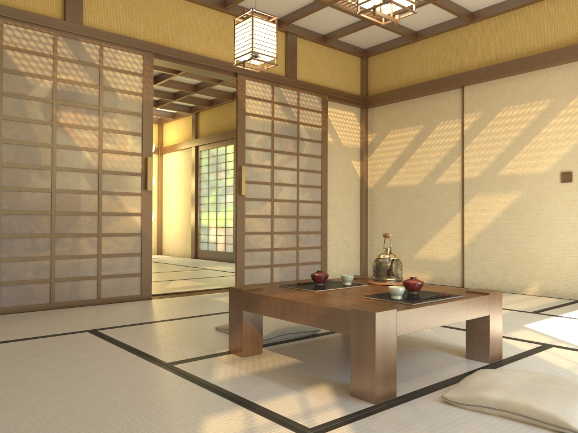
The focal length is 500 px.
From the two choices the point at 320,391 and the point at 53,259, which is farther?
the point at 53,259

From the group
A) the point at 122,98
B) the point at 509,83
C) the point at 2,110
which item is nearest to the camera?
the point at 2,110

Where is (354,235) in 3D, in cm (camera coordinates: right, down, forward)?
(85, 25, 651)

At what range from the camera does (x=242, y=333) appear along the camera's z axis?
257 centimetres

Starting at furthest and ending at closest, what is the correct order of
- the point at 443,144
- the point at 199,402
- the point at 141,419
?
1. the point at 443,144
2. the point at 199,402
3. the point at 141,419

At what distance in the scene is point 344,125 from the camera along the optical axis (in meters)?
6.41

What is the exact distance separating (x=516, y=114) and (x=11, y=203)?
4.72m

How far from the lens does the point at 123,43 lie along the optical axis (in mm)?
4390

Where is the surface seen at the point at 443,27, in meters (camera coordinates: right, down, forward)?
(1.75, -2.15, 5.68)

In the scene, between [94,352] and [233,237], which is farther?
[233,237]

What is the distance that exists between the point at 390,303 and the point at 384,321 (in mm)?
260

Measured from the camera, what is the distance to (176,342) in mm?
2885

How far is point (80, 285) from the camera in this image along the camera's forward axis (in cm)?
416

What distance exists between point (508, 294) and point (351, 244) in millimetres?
2072

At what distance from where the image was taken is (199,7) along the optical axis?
198 inches

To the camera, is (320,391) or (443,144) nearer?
(320,391)

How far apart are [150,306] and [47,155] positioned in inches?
57.9

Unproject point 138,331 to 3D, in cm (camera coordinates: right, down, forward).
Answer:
(-96, 73, 317)

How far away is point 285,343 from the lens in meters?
2.88

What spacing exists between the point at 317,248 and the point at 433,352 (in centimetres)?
329

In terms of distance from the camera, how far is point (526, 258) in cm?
501

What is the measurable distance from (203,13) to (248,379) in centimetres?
405

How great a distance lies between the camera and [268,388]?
2081mm
